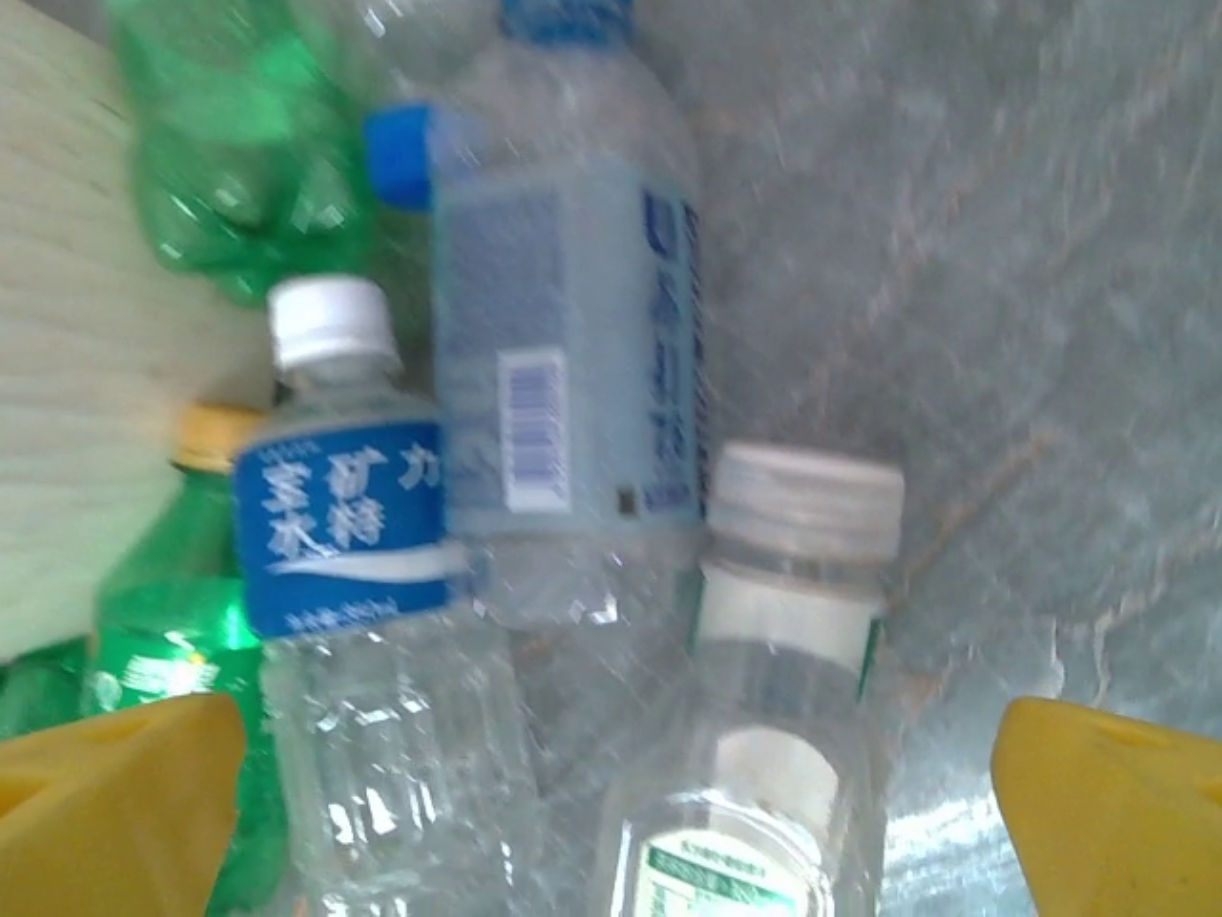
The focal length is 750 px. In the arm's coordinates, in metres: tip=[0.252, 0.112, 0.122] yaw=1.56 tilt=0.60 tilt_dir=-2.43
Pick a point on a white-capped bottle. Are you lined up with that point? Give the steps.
White-capped bottle: pixel (388, 682)
Spot straight below the gripper: (753, 618)
Gap right in the picture ≈ -0.082 m
Gap up in the picture ≈ -0.020 m
Picture right, in the arm's axes = (cos(yaw), sin(yaw)) = (cos(1.56), sin(1.56)) = (0.011, 1.000)
Picture up, in the arm's axes = (-sin(yaw), cos(yaw)) = (-1.000, 0.011)
Move = gap right × picture right + gap up × picture up = -0.082 × (0.011, 1.000) + (-0.020) × (-1.000, 0.011) = (0.019, -0.082) m
Target = tip + move = (0.252, 0.112) + (0.019, -0.082) = (0.271, 0.030) m
Length of the move = √(0.019² + (-0.082)²) = 0.084 m
Lined up (within 0.02 m)? 0.084 ≥ 0.02, so no
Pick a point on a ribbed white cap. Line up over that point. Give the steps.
Ribbed white cap: pixel (329, 314)
Spot straight below the gripper: (753, 618)
Gap right in the picture ≈ -0.109 m
Gap up in the picture ≈ 0.070 m
Picture right, in the arm's axes = (cos(yaw), sin(yaw)) = (cos(1.56), sin(1.56)) = (0.011, 1.000)
Picture up, in the arm's axes = (-sin(yaw), cos(yaw)) = (-1.000, 0.011)
Move = gap right × picture right + gap up × picture up = -0.109 × (0.011, 1.000) + 0.070 × (-1.000, 0.011) = (-0.071, -0.108) m
Target = tip + move = (0.252, 0.112) + (-0.071, -0.108) = (0.181, 0.004) m
Length of the move = √((-0.071)² + (-0.108)²) = 0.129 m
Already lined up (within 0.02 m)? 0.129 ≥ 0.02, so no
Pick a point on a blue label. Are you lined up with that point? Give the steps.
Blue label: pixel (340, 524)
Spot straight below the gripper: (753, 618)
Gap right in the picture ≈ -0.090 m
Gap up in the picture ≈ 0.018 m
Picture right, in the arm's axes = (cos(yaw), sin(yaw)) = (cos(1.56), sin(1.56)) = (0.011, 1.000)
Picture up, in the arm's axes = (-sin(yaw), cos(yaw)) = (-1.000, 0.011)
Move = gap right × picture right + gap up × picture up = -0.090 × (0.011, 1.000) + 0.018 × (-1.000, 0.011) = (-0.019, -0.090) m
Target = tip + move = (0.252, 0.112) + (-0.019, -0.090) = (0.233, 0.022) m
Length of the move = √((-0.019)² + (-0.090)²) = 0.092 m
Lined up (within 0.02 m)? 0.092 ≥ 0.02, so no
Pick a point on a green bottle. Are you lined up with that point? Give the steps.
Green bottle: pixel (172, 631)
Spot straight below the gripper: (753, 618)
Gap right in the picture ≈ -0.154 m
Gap up in the picture ≈ -0.015 m
Picture right, in the arm's axes = (cos(yaw), sin(yaw)) = (cos(1.56), sin(1.56)) = (0.011, 1.000)
Picture up, in the arm's axes = (-sin(yaw), cos(yaw)) = (-1.000, 0.011)
Move = gap right × picture right + gap up × picture up = -0.154 × (0.011, 1.000) + (-0.015) × (-1.000, 0.011) = (0.013, -0.154) m
Target = tip + move = (0.252, 0.112) + (0.013, -0.154) = (0.265, -0.042) m
Length of the move = √(0.013² + (-0.154)²) = 0.155 m
Lined up (within 0.02 m)? 0.155 ≥ 0.02, so no
